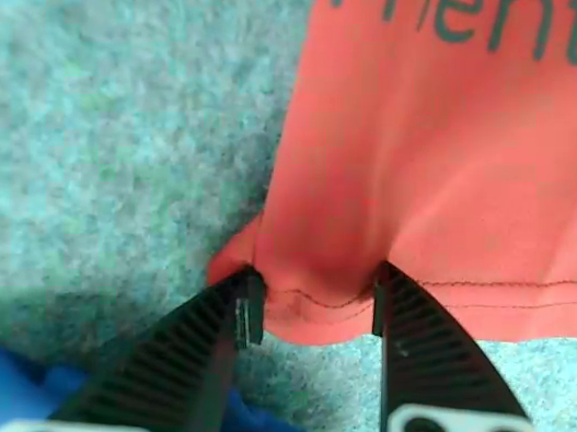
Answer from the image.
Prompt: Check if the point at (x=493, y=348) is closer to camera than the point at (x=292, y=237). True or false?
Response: false

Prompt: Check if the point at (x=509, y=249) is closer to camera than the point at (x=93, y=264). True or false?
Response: false

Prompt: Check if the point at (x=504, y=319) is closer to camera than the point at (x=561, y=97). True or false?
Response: false

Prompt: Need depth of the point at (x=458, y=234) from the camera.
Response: 5.8 inches

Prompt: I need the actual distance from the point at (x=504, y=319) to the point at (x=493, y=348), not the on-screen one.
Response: 0.5 inches

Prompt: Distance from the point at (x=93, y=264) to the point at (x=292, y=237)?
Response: 2.1 inches

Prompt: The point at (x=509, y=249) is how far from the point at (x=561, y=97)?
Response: 1.8 inches

